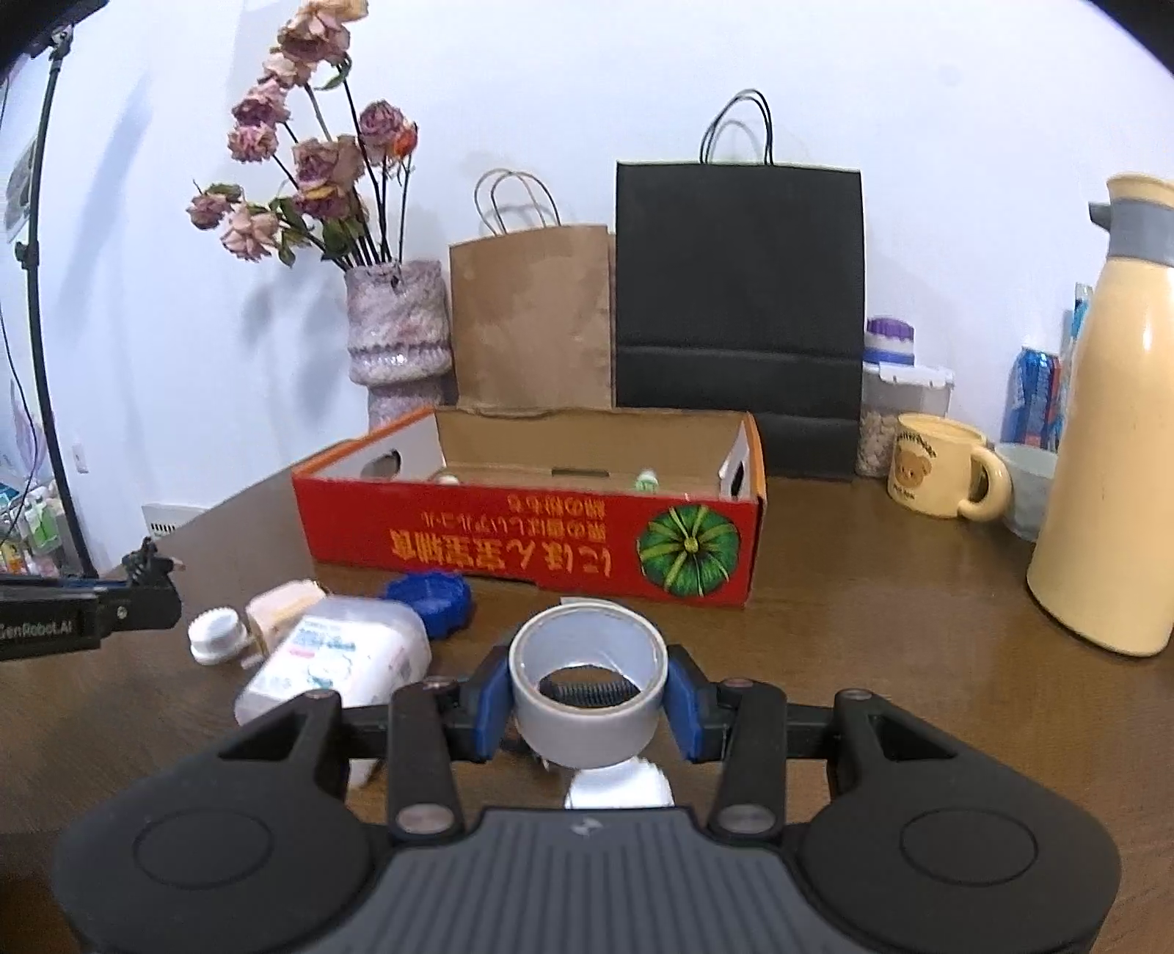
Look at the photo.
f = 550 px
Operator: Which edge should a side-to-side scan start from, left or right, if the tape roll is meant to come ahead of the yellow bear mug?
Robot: Left.
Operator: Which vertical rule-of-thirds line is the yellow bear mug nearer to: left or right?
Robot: Right.
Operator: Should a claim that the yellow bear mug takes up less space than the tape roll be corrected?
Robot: Yes.
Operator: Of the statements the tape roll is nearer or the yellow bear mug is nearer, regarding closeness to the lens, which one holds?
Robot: The tape roll is nearer.
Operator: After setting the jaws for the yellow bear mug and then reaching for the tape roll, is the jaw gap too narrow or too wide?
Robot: Too wide.
